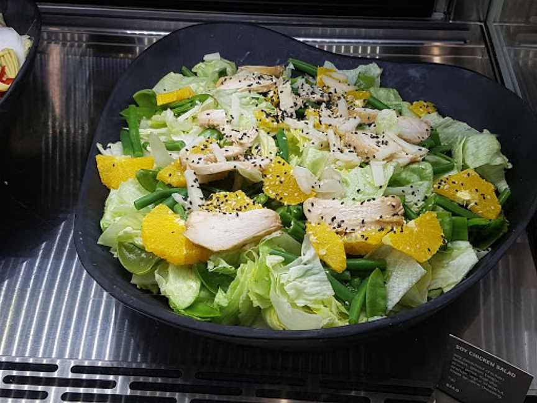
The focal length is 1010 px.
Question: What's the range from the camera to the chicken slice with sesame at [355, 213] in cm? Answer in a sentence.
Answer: The chicken slice with sesame at [355, 213] sits 81 centimetres from the camera.

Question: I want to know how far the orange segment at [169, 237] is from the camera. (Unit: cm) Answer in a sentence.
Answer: The orange segment at [169, 237] sits 79 centimetres from the camera.

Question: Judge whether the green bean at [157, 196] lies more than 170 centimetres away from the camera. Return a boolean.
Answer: False

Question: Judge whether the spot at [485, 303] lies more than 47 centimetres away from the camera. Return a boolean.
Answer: True

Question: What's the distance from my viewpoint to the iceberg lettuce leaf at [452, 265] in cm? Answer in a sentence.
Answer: The camera is separated from the iceberg lettuce leaf at [452, 265] by 79 centimetres.

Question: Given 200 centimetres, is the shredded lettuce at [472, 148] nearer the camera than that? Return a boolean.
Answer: True

